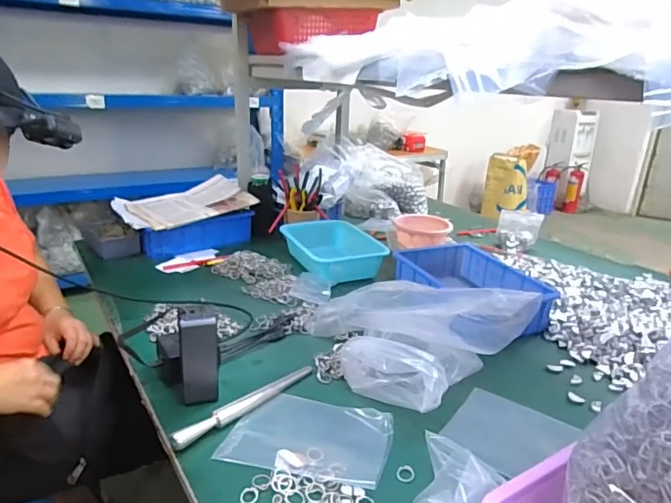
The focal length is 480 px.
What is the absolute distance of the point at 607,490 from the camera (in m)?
0.38

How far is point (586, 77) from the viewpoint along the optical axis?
538 mm

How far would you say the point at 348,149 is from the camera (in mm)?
1499

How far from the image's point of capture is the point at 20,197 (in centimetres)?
226.5

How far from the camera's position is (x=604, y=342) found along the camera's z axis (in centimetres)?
83.9

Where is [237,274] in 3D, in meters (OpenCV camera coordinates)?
(-0.222, 0.051, 1.082)

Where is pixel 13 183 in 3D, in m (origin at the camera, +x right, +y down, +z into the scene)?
(-1.504, -0.317, 2.234)

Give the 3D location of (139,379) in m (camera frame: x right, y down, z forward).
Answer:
(-0.294, 0.192, 0.717)

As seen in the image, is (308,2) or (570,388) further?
(308,2)

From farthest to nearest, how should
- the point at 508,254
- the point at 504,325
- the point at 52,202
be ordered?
1. the point at 52,202
2. the point at 508,254
3. the point at 504,325

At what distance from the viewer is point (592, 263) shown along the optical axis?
1.23 meters

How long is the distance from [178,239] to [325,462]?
0.77 m

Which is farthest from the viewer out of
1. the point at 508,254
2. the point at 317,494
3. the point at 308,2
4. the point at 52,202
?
the point at 52,202

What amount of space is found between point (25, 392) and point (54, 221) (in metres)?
2.11

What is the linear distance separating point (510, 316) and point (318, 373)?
1.006ft

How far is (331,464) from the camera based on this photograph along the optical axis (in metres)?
0.57

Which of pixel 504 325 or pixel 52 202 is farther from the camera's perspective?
pixel 52 202

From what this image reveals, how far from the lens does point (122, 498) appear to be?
4.039 feet

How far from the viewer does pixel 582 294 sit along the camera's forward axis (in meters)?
1.00

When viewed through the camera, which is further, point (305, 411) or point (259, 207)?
point (259, 207)

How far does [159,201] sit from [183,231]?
0.15 m

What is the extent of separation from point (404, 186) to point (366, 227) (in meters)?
0.25

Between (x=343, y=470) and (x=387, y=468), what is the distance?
0.05 m
